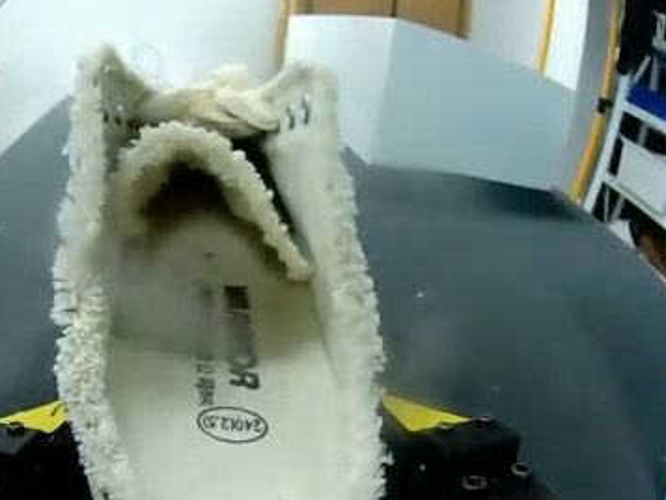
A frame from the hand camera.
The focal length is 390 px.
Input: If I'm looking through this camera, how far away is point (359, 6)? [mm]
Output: 1281 mm.
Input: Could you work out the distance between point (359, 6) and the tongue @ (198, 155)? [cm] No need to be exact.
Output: 147 cm.
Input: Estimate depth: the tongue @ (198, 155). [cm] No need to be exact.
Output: 11 cm.
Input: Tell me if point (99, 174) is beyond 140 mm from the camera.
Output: Nope.
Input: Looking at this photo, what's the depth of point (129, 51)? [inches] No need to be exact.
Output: 47 in.
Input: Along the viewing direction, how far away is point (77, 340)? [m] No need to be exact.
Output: 0.07 m.
